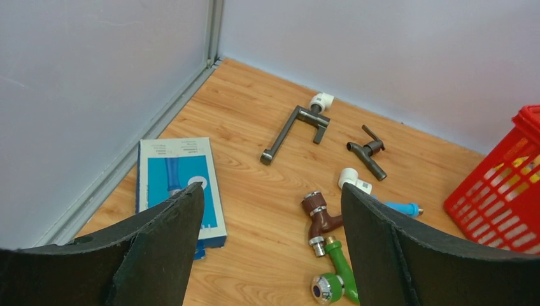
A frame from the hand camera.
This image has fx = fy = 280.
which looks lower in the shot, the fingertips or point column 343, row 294 In the shot, point column 343, row 294 appears lower than the fingertips.
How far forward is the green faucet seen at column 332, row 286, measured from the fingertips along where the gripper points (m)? Close to 0.013 m.
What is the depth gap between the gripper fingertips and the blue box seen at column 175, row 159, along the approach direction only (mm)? That'd be 193 mm.
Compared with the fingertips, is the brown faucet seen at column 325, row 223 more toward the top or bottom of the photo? The brown faucet seen at column 325, row 223 is closer to the bottom edge than the fingertips.
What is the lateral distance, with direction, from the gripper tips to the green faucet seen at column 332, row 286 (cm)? Roughly 7.8 cm right for the green faucet seen at column 332, row 286.
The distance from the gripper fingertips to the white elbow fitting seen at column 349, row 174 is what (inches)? My estimate: 15.6 in.
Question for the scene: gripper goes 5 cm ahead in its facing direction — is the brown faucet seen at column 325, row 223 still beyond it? yes
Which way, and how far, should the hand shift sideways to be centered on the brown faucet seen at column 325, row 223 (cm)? Approximately 8.2 cm right.
